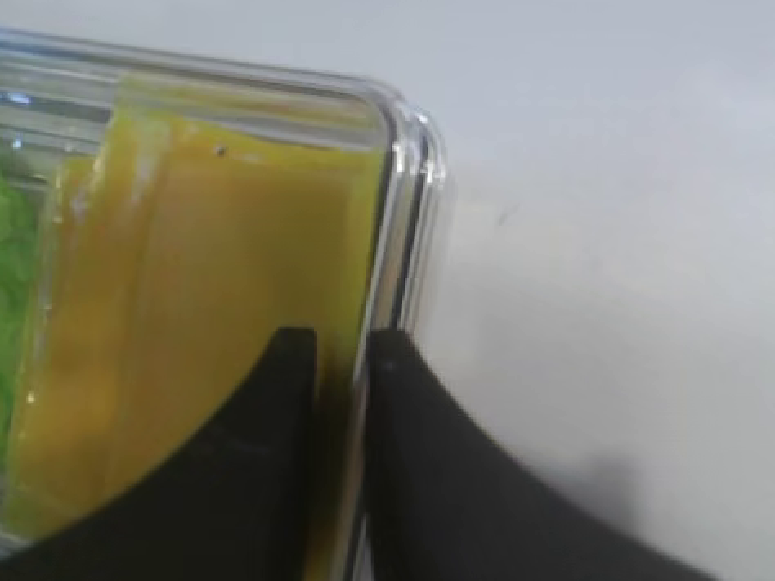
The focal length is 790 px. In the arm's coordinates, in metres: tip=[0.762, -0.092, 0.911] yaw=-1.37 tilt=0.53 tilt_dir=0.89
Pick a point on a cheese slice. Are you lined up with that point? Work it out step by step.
Cheese slice: pixel (201, 300)
Where the gripper would land: (444, 379)
Gap right in the picture ≈ -0.040 m
Gap up in the picture ≈ 0.018 m
Picture right, in the arm's axes = (cos(yaw), sin(yaw)) = (cos(-1.37), sin(-1.37)) = (0.199, -0.980)
Picture up, in the arm's axes = (-sin(yaw), cos(yaw)) = (0.980, 0.199)
Move = gap right * picture right + gap up * picture up = -0.040 * (0.199, -0.980) + 0.018 * (0.980, 0.199) = (0.010, 0.043) m
Goal = tip + move = (0.762, -0.092) + (0.010, 0.043) = (0.772, -0.049) m
Length of the move = sqrt(0.010^2 + 0.043^2) = 0.044 m
Lined up (within 0.02 m)? 0.044 >= 0.02, so no
